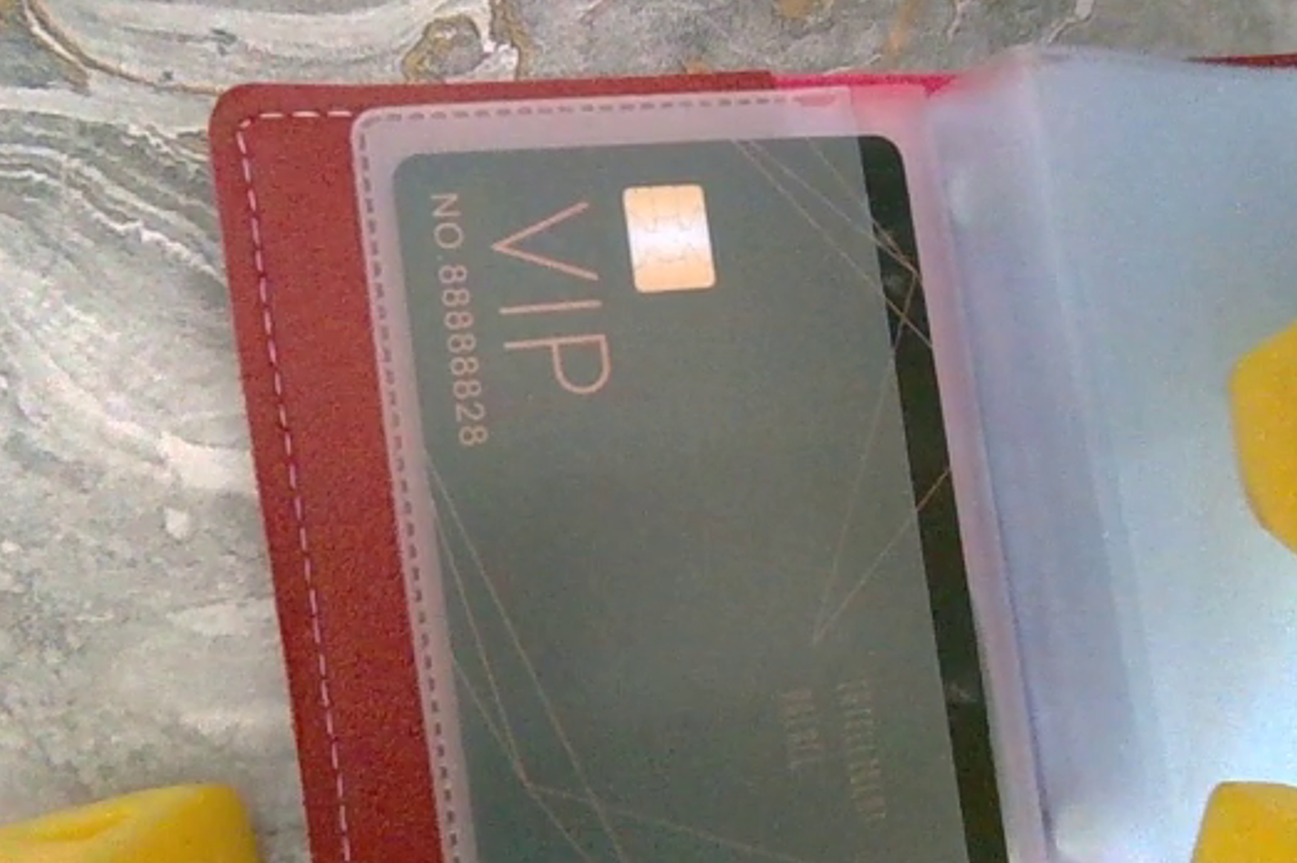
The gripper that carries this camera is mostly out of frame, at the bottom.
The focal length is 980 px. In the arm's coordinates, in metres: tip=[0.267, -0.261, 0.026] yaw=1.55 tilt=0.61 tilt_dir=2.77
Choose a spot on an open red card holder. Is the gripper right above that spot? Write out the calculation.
Open red card holder: pixel (293, 497)
Going straight down, the gripper lands at: (709, 831)
Error right in the image: about -0.040 m
Error up in the image: about 0.032 m
Image right, in the arm's axes = (cos(yaw), sin(yaw)) = (cos(1.55), sin(1.55)) = (0.021, 1.000)
Image up, in the arm's axes = (-sin(yaw), cos(yaw)) = (-1.000, 0.021)
Move = error right * image right + error up * image up = -0.040 * (0.021, 1.000) + 0.032 * (-1.000, 0.021) = (-0.033, -0.039) m
New position = tip + move = (0.267, -0.261) + (-0.033, -0.039) = (0.234, -0.300) m
Length of the move = sqrt((-0.033)^2 + (-0.039)^2) = 0.051 m
Lined up (within 0.02 m)? 0.051 >= 0.02, so no
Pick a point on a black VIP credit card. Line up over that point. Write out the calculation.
Black VIP credit card: pixel (665, 621)
Going straight down, the gripper lands at: (709, 831)
Error right in the image: about -0.004 m
Error up in the image: about 0.021 m
Image right, in the arm's axes = (cos(yaw), sin(yaw)) = (cos(1.55), sin(1.55)) = (0.021, 1.000)
Image up, in the arm's axes = (-sin(yaw), cos(yaw)) = (-1.000, 0.021)
Move = error right * image right + error up * image up = -0.004 * (0.021, 1.000) + 0.021 * (-1.000, 0.021) = (-0.021, -0.004) m
New position = tip + move = (0.267, -0.261) + (-0.021, -0.004) = (0.246, -0.265) m
Length of the move = sqrt((-0.021)^2 + (-0.004)^2) = 0.021 m
Lined up before moving (within 0.02 m)? 0.021 >= 0.02, so no
